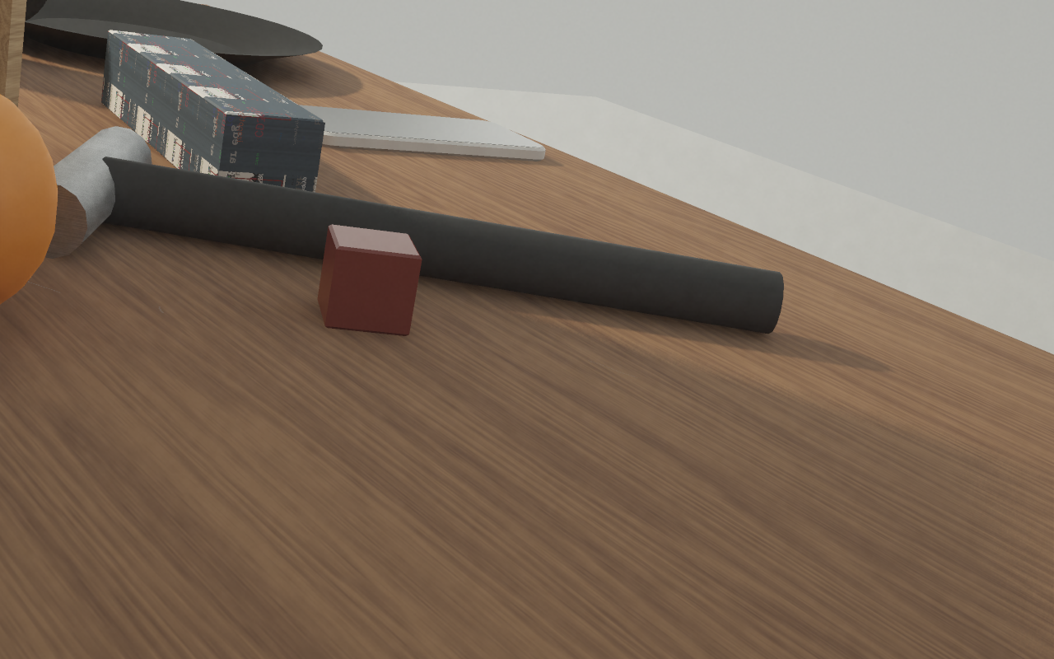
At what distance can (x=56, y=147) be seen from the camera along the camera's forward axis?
25.88 inches

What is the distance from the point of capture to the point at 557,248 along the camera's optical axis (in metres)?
0.558

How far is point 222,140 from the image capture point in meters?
0.609

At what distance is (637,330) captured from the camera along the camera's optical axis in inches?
21.76

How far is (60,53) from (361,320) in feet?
1.612

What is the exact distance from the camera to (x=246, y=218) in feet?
1.790

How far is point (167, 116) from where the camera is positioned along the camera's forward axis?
67.2 centimetres

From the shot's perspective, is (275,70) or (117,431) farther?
(275,70)

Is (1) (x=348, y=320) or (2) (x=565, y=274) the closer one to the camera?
(1) (x=348, y=320)

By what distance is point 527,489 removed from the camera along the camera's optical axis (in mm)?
391

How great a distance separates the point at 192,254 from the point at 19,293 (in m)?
0.086

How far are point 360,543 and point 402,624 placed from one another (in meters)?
0.037

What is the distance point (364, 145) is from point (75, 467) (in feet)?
1.466

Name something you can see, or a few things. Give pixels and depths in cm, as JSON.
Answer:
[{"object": "plate", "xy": [165, 22], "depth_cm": 104.3}, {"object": "hammer", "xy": [439, 239], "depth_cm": 55.2}]

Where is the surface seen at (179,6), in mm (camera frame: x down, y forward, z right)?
(-237, 1068, -255)

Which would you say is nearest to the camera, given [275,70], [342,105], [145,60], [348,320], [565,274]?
[348,320]

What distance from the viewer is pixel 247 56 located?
893mm

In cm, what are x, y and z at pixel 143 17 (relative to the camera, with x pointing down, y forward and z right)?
(-22.3, 104.2, -27.5)
